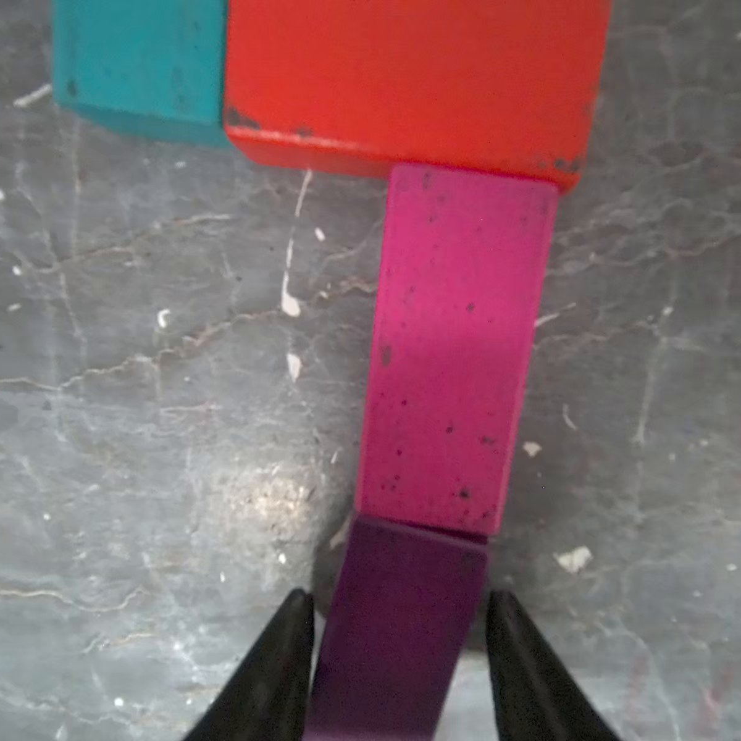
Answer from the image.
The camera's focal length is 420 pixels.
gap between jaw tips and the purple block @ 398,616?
11 millimetres
